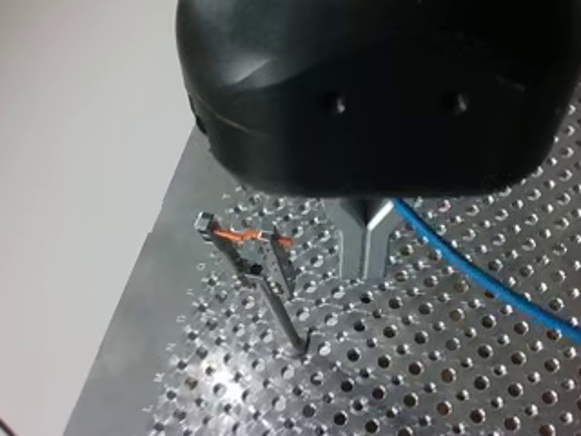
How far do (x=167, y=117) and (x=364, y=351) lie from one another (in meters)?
0.270

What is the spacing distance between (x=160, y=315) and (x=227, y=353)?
5.8cm

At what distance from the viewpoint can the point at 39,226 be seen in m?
0.458

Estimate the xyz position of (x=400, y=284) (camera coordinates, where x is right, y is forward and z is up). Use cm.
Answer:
(7.5, 37.3, -4.5)

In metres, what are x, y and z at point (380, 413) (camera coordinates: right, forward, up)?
(0.056, 0.336, -0.121)

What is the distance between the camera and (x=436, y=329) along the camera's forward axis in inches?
14.08

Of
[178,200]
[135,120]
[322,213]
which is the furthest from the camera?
[135,120]

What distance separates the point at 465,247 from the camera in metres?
0.377

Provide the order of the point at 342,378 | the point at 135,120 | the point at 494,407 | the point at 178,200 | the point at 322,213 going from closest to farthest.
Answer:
the point at 494,407 → the point at 342,378 → the point at 322,213 → the point at 178,200 → the point at 135,120

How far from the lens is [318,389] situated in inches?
13.76

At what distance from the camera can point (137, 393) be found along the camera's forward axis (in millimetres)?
368

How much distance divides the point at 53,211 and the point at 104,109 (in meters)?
0.106

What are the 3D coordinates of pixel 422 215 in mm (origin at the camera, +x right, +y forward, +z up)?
(96, 397, 2)

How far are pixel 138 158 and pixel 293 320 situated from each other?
20.3 cm

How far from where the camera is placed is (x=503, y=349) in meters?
0.339

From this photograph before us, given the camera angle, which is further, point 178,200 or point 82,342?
point 178,200

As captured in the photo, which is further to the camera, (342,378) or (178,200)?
(178,200)

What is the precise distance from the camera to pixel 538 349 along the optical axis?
340 mm

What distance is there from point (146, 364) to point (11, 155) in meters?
0.244

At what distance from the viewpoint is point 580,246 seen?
36.4 centimetres

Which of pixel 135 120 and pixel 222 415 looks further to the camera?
pixel 135 120

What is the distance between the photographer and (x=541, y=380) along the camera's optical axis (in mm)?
327

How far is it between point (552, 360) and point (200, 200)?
27.2 centimetres
